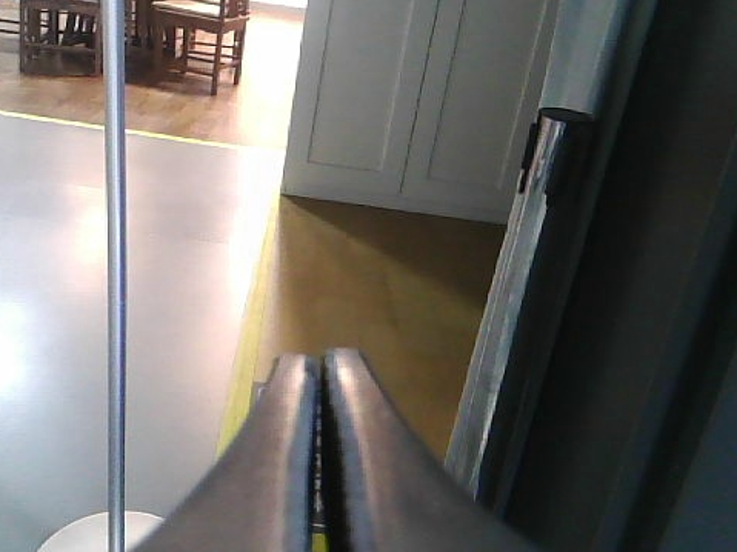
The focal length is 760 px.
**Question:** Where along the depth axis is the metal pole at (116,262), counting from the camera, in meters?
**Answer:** It's about 0.984 m away.

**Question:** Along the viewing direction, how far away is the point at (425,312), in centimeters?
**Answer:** I'd say 237.2 cm.

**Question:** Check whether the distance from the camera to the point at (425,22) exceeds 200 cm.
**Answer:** Yes.

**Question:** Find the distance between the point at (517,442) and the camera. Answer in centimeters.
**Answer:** The camera is 107.1 cm from the point at (517,442).

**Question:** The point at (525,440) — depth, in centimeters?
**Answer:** Maybe 108.2 cm.

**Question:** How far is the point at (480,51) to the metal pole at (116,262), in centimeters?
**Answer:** The distance is about 228.5 cm.

